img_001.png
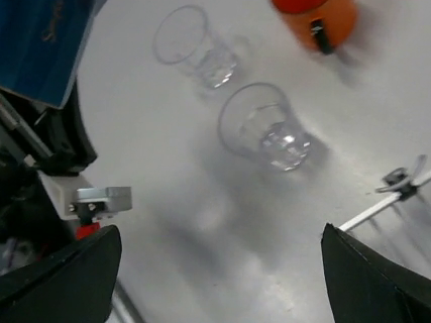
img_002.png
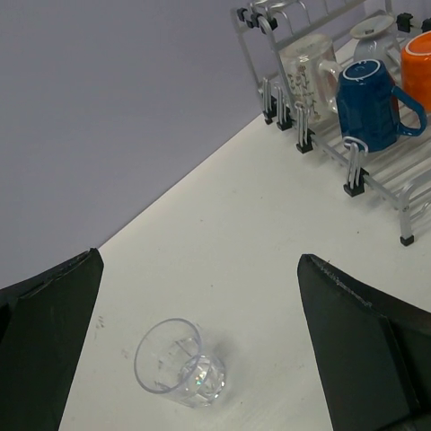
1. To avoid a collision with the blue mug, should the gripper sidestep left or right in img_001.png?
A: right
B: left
A
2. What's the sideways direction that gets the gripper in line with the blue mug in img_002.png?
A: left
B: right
B
